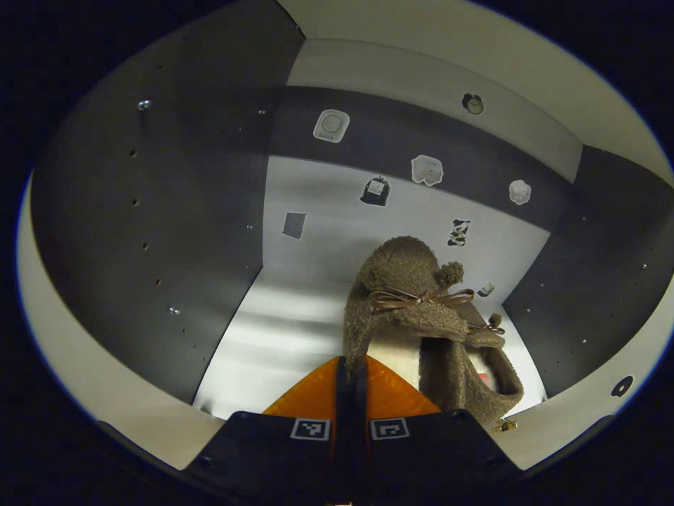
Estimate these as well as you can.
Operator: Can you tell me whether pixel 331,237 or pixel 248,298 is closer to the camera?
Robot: Looks like pixel 248,298.
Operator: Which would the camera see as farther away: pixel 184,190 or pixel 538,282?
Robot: Pixel 538,282 is further away.
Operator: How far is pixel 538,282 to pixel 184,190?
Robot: The distance is about 22.5 inches.
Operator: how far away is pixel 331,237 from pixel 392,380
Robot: Somewhere around 12.4 inches.
